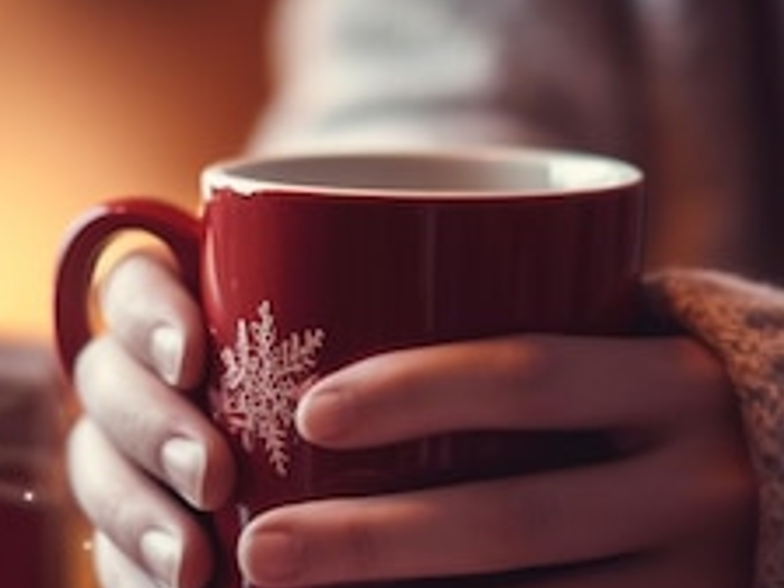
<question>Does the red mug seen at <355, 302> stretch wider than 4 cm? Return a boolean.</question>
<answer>true</answer>
